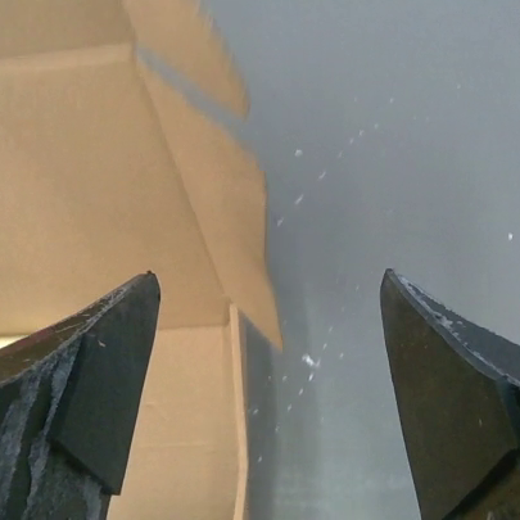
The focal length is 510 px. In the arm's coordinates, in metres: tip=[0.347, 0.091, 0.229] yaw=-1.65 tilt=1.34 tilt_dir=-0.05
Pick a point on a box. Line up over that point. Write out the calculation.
Box: at (44, 172)
Spot straight below the gripper: (310, 386)
Gap right in the image ~ -0.104 m
Gap up in the image ~ 0.066 m
Image right, in the arm's axes = (cos(yaw), sin(yaw)) = (cos(-1.65), sin(-1.65)) = (-0.079, -0.997)
Image up, in the arm's axes = (-sin(yaw), cos(yaw)) = (0.997, -0.079)
Move = gap right * image right + gap up * image up = -0.104 * (-0.079, -0.997) + 0.066 * (0.997, -0.079) = (0.074, 0.098) m
Target = tip + move = (0.347, 0.091) + (0.074, 0.098) = (0.421, 0.189) m
Length of the move = sqrt(0.074**2 + 0.098**2) = 0.123 m
Already lined up (within 0.02 m)? 0.123 >= 0.02, so no
